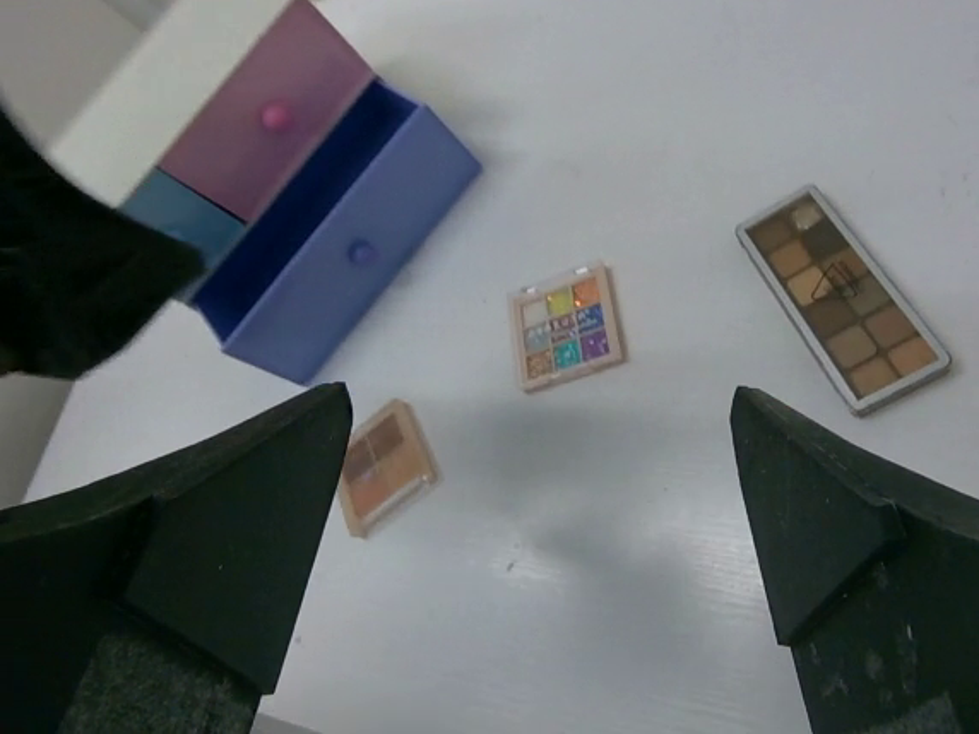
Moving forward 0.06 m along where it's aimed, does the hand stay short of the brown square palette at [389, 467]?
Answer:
yes
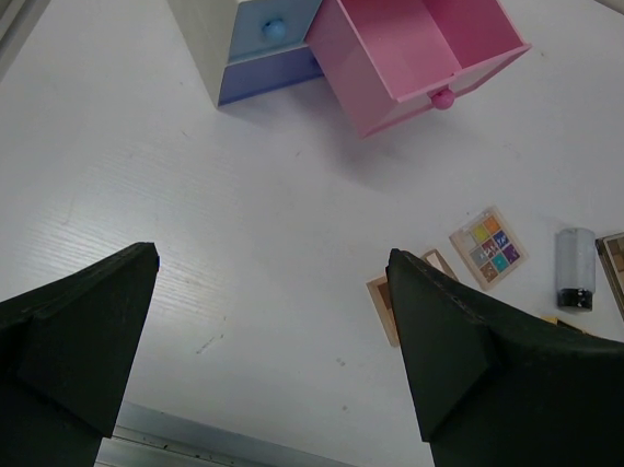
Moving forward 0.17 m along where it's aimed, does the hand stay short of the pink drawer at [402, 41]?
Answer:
yes
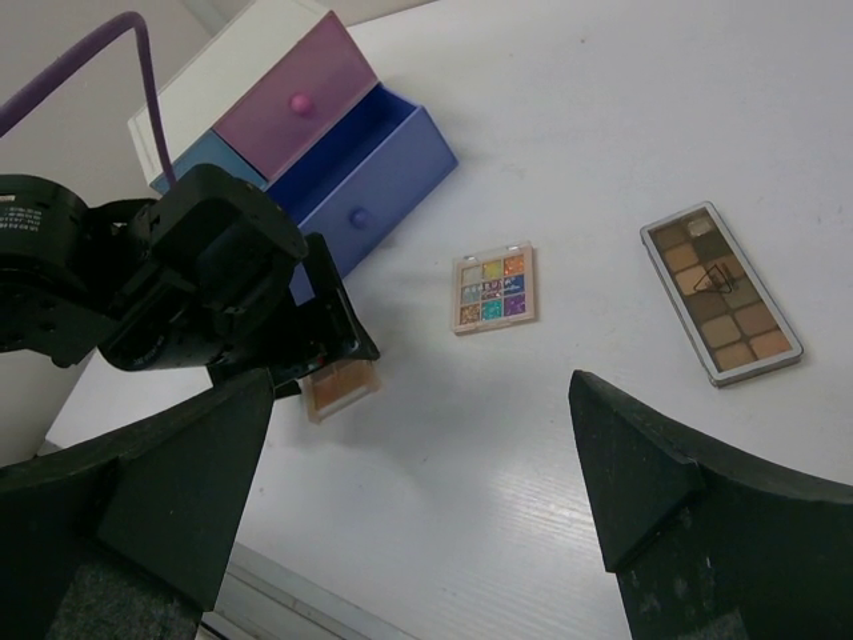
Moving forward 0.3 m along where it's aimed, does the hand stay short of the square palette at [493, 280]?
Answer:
no
